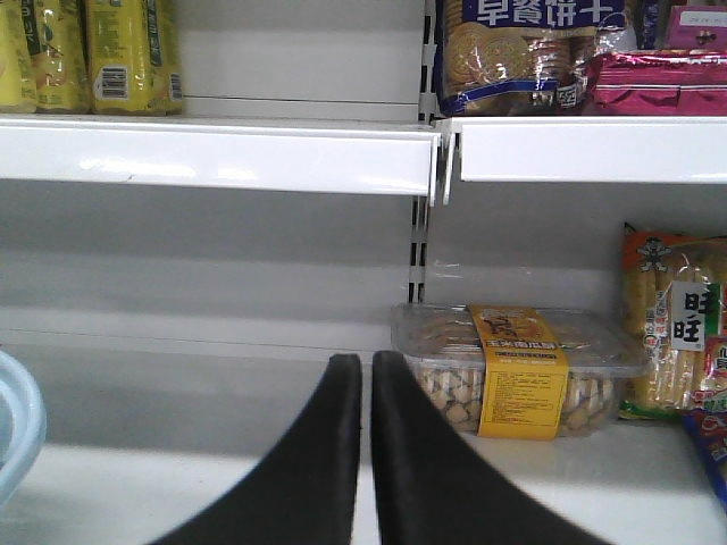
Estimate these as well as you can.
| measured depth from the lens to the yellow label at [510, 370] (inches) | 20 |
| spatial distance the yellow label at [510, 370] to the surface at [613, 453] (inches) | 5 |
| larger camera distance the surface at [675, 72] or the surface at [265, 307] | surface at [265, 307] |
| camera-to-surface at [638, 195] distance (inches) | 24 |
